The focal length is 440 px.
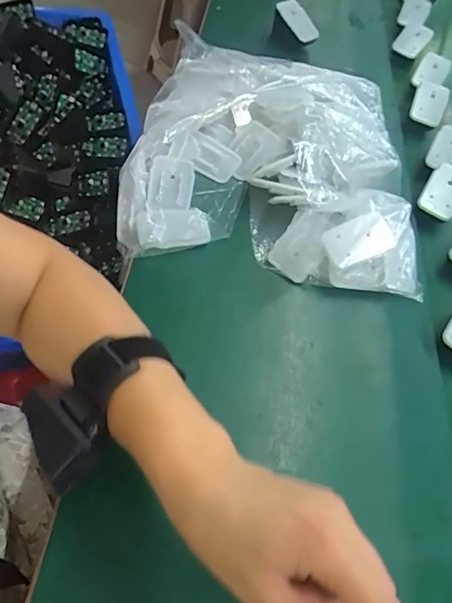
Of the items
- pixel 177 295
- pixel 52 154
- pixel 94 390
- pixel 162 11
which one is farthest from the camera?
pixel 162 11

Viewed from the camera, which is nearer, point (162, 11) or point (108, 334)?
point (108, 334)

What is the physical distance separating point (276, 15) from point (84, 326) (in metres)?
0.551

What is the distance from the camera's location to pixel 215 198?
18.27 inches

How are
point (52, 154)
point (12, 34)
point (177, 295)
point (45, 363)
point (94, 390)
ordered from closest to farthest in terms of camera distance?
point (94, 390)
point (45, 363)
point (177, 295)
point (52, 154)
point (12, 34)

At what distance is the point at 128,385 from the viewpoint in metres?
0.255

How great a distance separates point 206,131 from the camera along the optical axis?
0.489m

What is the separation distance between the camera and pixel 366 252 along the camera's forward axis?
0.413m

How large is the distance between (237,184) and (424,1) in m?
0.430

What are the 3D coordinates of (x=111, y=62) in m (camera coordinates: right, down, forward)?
(-0.186, -0.388, 0.719)

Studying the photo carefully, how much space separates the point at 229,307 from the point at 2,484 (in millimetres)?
257

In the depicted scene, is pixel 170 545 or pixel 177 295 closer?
pixel 170 545

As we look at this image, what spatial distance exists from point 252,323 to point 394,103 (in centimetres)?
40.9

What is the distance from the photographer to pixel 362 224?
0.418 metres

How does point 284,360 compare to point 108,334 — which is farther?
point 284,360

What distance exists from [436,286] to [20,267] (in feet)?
1.310

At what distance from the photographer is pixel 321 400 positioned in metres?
0.365

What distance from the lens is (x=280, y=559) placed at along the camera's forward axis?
7.84 inches

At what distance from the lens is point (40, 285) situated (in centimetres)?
29.3

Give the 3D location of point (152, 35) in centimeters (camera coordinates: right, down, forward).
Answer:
(-22.6, -82.0, 136.6)

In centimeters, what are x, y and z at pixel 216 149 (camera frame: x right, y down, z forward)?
(-1.0, -16.5, 48.1)

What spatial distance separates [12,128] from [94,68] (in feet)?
0.619

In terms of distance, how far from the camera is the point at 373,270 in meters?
0.417
